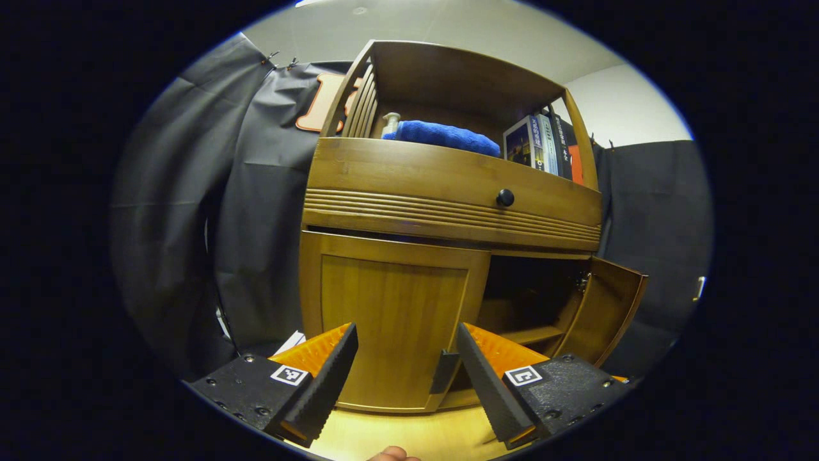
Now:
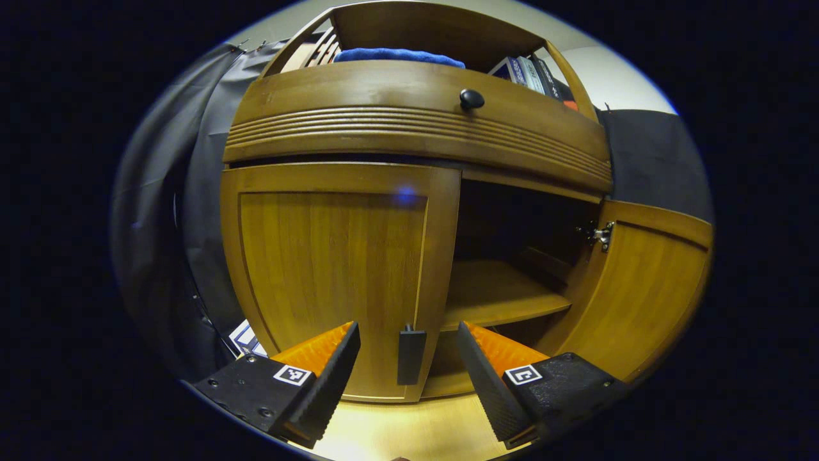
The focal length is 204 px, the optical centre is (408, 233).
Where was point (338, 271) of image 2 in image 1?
[401, 315]
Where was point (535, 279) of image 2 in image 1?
[534, 315]
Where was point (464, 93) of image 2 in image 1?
[502, 194]
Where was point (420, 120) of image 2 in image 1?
[469, 213]
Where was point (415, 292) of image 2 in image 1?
[451, 328]
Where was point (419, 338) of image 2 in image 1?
[450, 358]
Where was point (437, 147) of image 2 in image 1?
[478, 235]
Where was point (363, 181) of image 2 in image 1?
[427, 258]
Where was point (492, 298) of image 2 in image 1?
[500, 331]
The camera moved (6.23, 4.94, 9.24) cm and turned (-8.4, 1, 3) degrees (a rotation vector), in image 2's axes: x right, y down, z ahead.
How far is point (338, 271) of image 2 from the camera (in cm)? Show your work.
Match in image 1: (401, 315)
Lens distortion: too large to triangulate
Estimated depth ≈ 19.6 cm
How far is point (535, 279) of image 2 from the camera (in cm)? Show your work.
Match in image 1: (534, 315)
Lens distortion: too large to triangulate
Estimated depth ≈ 37.5 cm
